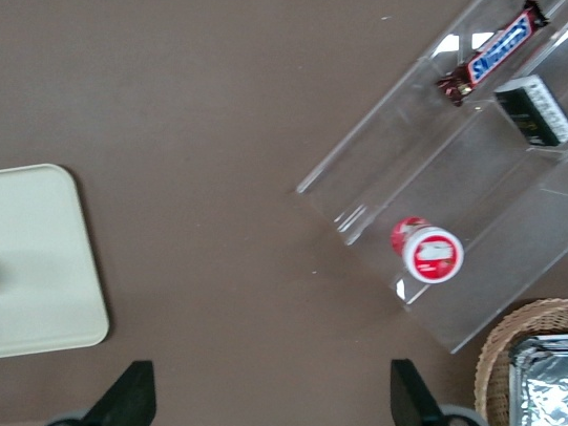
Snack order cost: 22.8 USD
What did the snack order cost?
The snack order cost 22.8 USD.
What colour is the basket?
The basket is tan brown.
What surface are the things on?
A plain brown tabletop
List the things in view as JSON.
["pale rectangular plate or tray", "clear plastic tray", "wrapped candy bar", "small dark box", "red and white round container", "wicker basket", "silver foil package", "black gripper fingers"]
Any idea how far the tray located at column 34, row 276 is from point column 310, row 310?
Approximately 39.7 cm.
